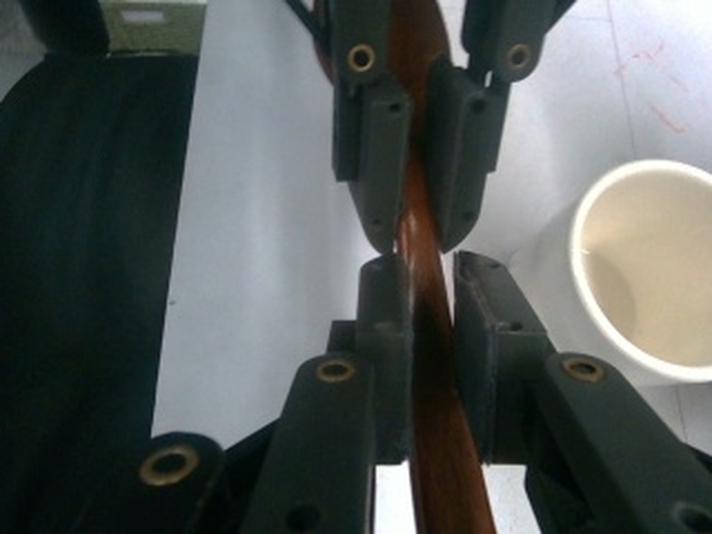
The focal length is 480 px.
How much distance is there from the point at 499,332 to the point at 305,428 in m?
0.03

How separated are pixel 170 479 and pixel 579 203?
4.69 inches

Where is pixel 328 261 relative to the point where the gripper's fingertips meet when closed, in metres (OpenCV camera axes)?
(-0.027, -0.011, 0.084)

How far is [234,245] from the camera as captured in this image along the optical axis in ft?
0.64

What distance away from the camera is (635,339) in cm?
17.6

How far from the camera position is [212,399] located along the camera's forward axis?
0.588 feet

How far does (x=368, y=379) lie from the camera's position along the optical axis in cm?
6.9

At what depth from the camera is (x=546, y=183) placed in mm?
212

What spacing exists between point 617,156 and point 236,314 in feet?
0.60

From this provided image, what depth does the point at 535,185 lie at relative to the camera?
212 millimetres

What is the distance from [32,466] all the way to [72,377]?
0.144 ft

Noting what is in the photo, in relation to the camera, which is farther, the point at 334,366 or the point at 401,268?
the point at 401,268

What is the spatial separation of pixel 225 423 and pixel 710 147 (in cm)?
24.9

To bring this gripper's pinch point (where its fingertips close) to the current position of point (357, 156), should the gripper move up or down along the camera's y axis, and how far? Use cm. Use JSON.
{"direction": "up", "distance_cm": 3.3}

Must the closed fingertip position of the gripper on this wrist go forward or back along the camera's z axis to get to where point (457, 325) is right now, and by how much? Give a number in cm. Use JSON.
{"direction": "back", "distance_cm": 2.0}

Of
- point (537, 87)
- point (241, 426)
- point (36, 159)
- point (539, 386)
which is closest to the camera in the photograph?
point (539, 386)

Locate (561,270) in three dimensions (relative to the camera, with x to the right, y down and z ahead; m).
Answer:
(0.056, 0.001, 0.129)

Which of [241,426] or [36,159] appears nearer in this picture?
[241,426]

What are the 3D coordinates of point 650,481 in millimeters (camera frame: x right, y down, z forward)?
(31, 23, 49)

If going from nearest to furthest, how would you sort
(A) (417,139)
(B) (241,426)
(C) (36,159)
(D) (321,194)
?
(A) (417,139) < (B) (241,426) < (D) (321,194) < (C) (36,159)

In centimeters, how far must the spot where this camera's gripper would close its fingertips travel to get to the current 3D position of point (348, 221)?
9.5

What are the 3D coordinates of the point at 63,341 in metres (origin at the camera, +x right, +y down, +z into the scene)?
(-0.153, 0.039, 0.262)

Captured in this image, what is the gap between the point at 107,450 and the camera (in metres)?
0.25

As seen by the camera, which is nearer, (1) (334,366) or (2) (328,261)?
(1) (334,366)

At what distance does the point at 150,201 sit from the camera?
28.9 centimetres

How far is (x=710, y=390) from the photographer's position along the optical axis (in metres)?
0.18
